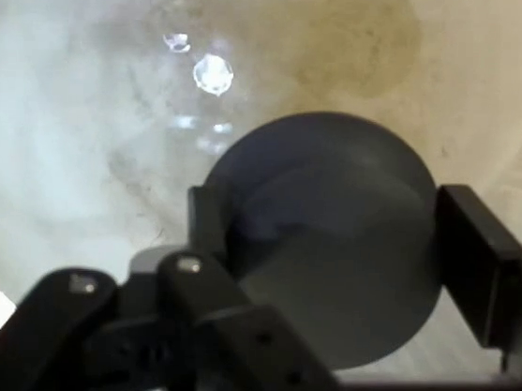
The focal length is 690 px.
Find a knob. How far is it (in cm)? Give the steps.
Location: (339, 276)
Opposite edges: (237, 142), (431, 312)
Size in pixels = sqrt((431 - 237)^2 + (312 - 142)^2) = 258 px
Physical size: about 5.9 cm
Depth = focal length * physical size / size in pixels = 690 * 5.9 / 258 = 15.8 cm
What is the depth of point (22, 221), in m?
0.213
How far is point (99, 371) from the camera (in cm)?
11.5
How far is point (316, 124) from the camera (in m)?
0.159
